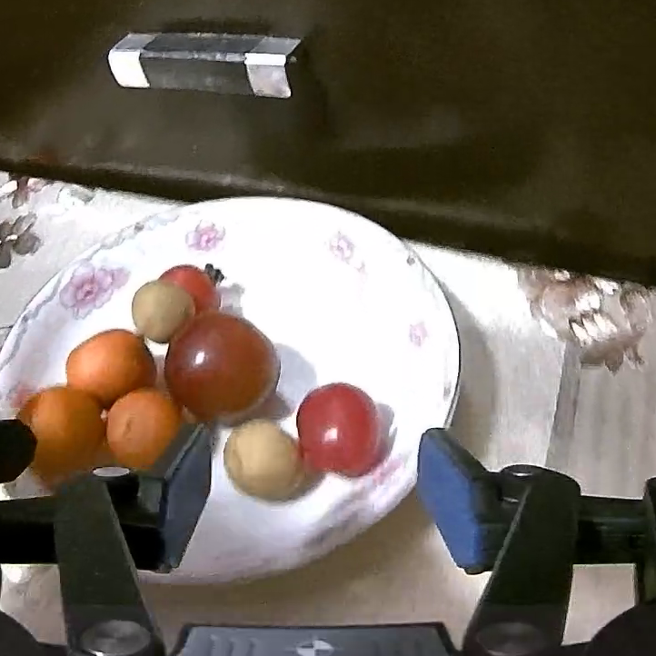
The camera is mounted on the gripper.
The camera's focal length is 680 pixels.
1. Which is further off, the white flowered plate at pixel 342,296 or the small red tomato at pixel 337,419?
Looks like the white flowered plate.
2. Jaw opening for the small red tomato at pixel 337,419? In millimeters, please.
Roughly 28 mm.
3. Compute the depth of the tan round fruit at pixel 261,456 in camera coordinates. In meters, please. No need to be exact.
That's 0.22 m.
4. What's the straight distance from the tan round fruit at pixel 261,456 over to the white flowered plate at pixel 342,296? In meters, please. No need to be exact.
That's roughly 0.09 m.
